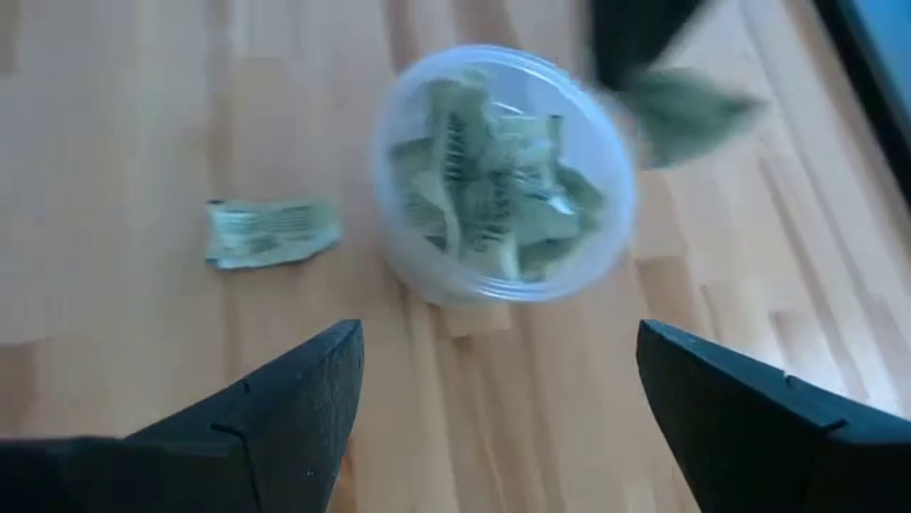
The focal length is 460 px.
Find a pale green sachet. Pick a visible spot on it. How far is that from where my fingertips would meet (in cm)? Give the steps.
Where the fingertips would meet: pixel (507, 338), depth ≈ 10.9 cm
Pale green sachet: pixel (276, 232), depth ≈ 22.6 cm
Forward = object depth - fingertip depth = 22.6 - 10.9 = 11.7 cm
Right of the fingertips ≈ -10.2 cm
Down from the fingertips ≈ -3.1 cm
Total distance = sqrt(forward^2 + right^2 + down^2) = sqrt(11.7^2 + (-10.2)^2 + (-3.1)^2) = 15.8 cm
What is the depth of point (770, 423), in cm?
6.7
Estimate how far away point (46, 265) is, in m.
0.196
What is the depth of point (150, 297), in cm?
20.4
